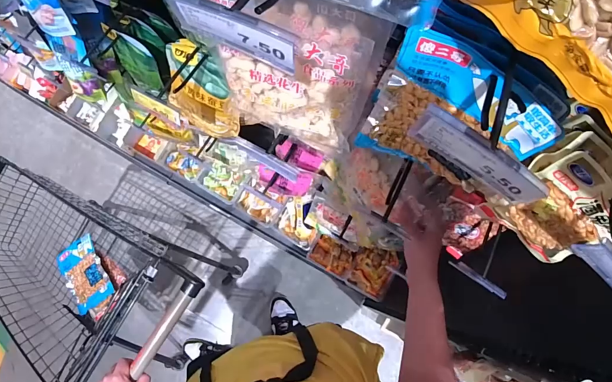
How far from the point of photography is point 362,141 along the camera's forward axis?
456mm

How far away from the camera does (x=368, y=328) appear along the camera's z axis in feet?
4.44

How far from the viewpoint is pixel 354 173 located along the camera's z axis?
66.8 centimetres

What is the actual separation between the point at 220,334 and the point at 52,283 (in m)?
0.69

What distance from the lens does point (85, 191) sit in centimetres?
139.3

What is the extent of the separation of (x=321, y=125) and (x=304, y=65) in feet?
0.39

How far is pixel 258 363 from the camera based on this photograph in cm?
48.9

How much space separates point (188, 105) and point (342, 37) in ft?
1.55

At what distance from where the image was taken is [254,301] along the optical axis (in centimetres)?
137.4

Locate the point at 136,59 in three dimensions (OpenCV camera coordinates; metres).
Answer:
(-0.324, -0.265, 0.620)

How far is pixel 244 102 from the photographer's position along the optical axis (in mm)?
438

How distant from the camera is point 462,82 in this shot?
0.30 meters

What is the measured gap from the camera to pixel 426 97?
335mm

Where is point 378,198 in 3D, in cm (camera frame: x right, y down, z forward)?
(13.0, 1.2, 63.6)

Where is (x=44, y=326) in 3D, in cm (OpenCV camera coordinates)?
(-69.9, 37.8, 74.1)
